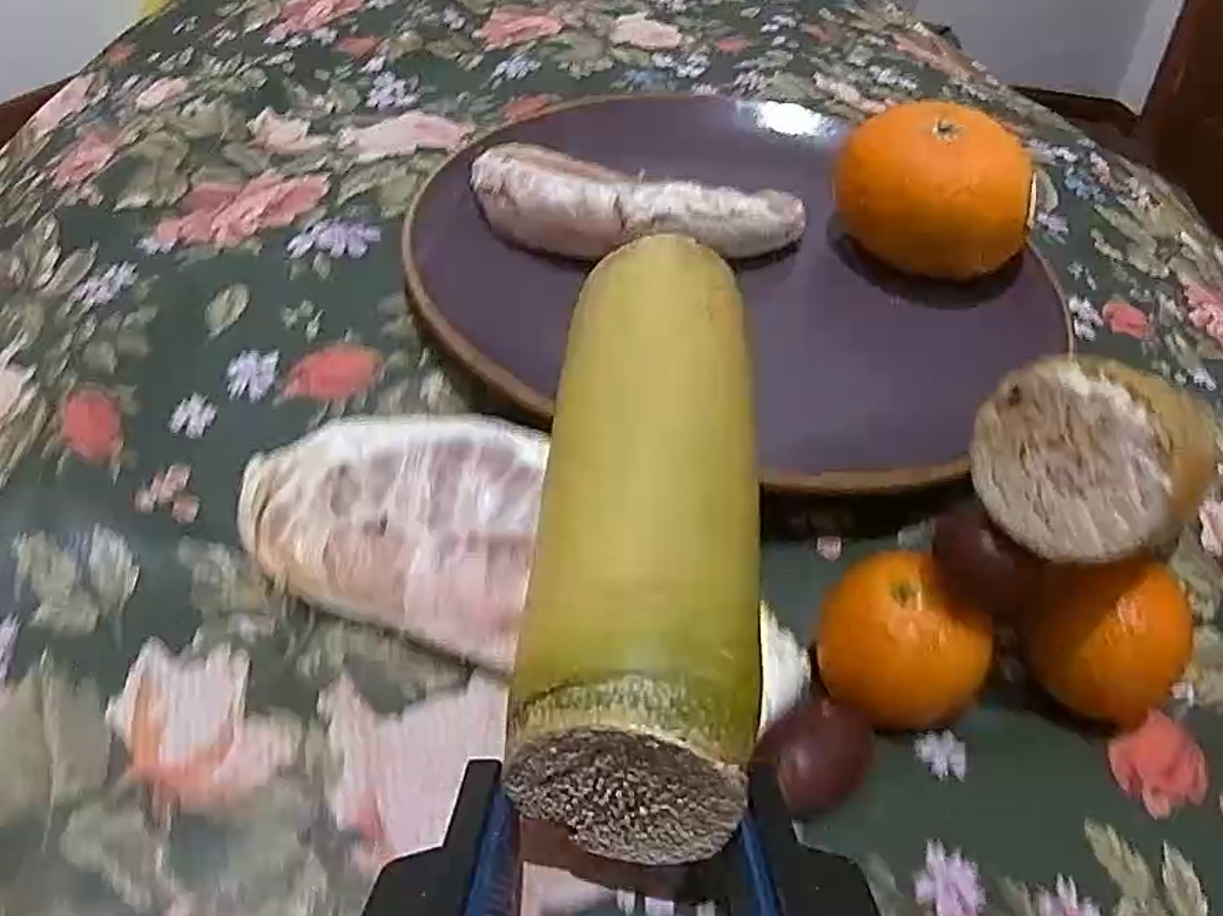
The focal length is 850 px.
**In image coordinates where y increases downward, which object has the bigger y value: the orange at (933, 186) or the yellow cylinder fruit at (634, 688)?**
The yellow cylinder fruit

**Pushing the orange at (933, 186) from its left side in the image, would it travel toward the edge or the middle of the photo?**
The edge

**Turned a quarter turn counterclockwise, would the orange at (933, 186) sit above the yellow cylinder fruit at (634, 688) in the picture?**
Yes

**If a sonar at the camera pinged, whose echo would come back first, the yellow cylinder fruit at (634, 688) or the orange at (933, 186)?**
The yellow cylinder fruit

